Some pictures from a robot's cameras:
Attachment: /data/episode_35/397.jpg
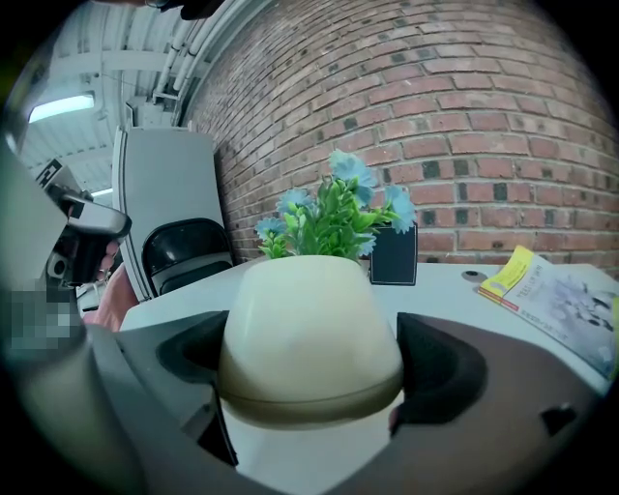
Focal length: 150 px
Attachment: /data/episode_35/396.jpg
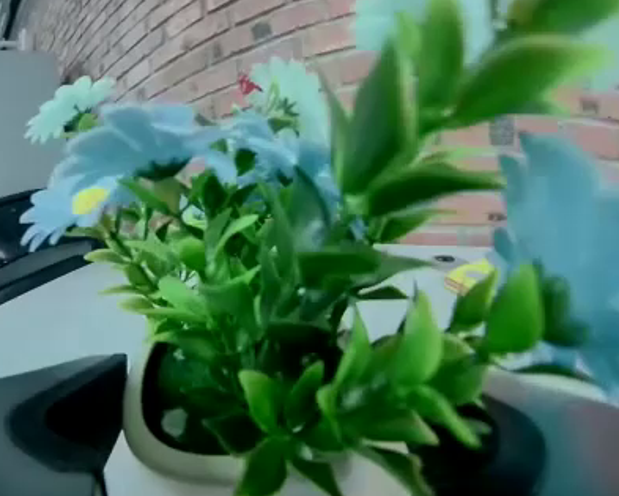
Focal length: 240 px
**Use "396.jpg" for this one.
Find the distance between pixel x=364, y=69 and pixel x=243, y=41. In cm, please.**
23.3 cm

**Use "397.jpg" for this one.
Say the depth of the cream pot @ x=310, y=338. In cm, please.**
4.9 cm

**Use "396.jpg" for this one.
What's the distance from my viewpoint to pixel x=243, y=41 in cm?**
35.2 cm

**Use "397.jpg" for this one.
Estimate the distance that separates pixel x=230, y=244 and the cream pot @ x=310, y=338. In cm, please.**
86.1 cm

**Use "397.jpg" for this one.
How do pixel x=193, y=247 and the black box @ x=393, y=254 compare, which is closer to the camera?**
the black box @ x=393, y=254

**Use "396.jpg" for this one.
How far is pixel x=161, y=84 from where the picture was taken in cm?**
42.6 cm

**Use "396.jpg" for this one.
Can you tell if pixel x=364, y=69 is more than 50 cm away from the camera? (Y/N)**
N

